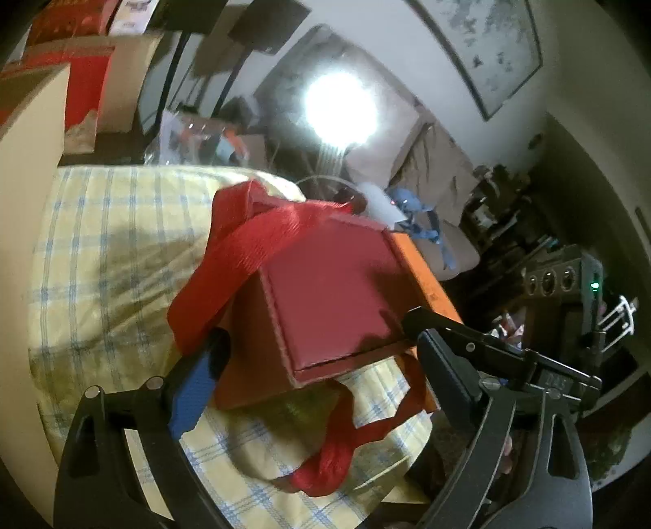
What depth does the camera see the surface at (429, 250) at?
1.134 metres

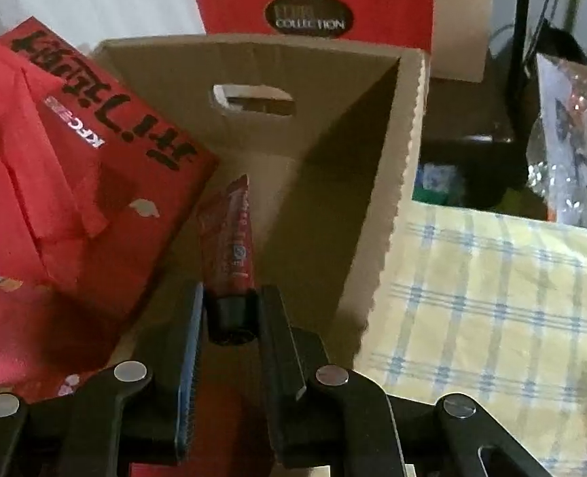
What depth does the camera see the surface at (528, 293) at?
0.246 metres

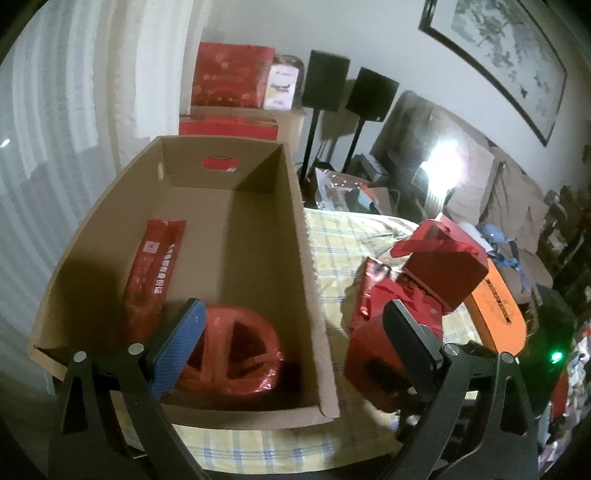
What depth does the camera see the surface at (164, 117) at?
0.387 metres

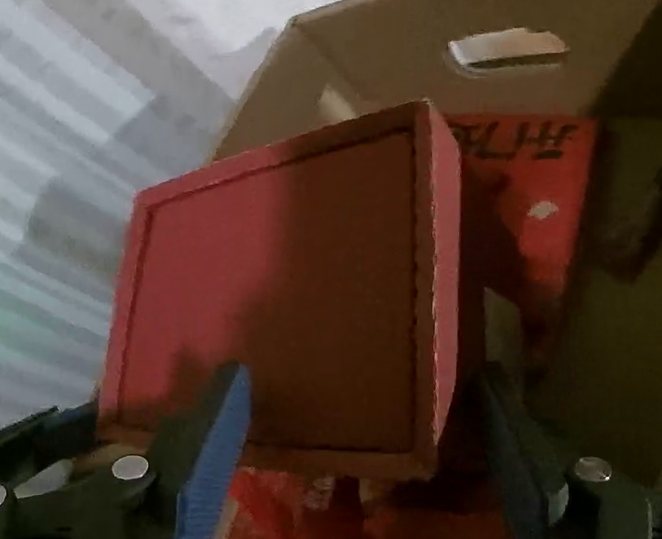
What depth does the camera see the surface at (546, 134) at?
0.239 metres

